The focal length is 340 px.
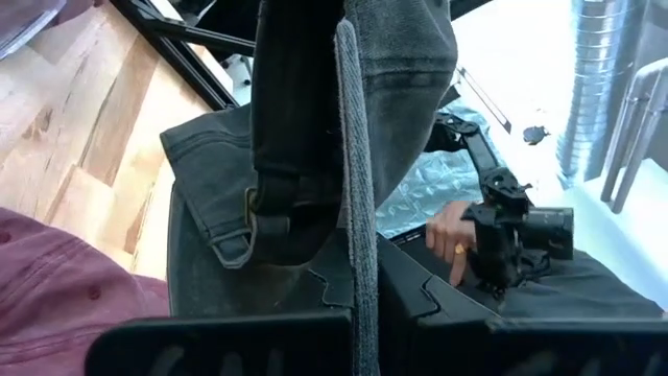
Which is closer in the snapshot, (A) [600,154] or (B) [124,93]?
(B) [124,93]

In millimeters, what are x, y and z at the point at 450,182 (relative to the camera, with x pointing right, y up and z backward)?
(869, 69, -2576)

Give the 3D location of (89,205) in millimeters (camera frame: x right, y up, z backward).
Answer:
(-243, -14, -329)

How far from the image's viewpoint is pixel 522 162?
3815mm

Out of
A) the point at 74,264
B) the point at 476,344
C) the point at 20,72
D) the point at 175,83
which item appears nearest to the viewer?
the point at 476,344

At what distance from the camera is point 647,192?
321.8 centimetres

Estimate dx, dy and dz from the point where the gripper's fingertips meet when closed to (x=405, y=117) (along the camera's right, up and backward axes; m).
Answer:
(0.015, 0.046, -0.015)

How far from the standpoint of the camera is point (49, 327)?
0.186 meters

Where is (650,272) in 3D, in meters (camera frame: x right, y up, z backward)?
(2.918, -0.749, -3.106)

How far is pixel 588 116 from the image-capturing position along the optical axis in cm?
301.6

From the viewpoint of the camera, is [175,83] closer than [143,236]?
No

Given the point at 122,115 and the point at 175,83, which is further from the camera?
the point at 175,83

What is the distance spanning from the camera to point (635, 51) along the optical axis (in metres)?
2.516

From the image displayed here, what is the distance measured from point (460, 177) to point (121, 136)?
8.146 ft

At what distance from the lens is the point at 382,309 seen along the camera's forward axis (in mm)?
75

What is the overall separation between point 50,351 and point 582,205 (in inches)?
168.52

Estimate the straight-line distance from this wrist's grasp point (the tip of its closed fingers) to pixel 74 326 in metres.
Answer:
0.194

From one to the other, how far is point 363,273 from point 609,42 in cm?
331.0

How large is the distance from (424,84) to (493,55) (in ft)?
13.878

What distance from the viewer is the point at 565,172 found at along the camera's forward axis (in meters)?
3.644

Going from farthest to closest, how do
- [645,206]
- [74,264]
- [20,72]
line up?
[645,206] → [20,72] → [74,264]

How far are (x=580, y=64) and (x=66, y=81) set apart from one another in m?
3.284

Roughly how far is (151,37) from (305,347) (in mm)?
707

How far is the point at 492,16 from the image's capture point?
3442mm

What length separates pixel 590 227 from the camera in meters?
3.413

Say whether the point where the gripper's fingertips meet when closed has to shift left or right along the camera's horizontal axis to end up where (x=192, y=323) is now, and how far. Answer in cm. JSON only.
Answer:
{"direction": "left", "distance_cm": 2.5}

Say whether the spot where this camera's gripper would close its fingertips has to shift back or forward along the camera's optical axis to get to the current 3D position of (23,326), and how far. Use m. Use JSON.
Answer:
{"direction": "forward", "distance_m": 0.069}
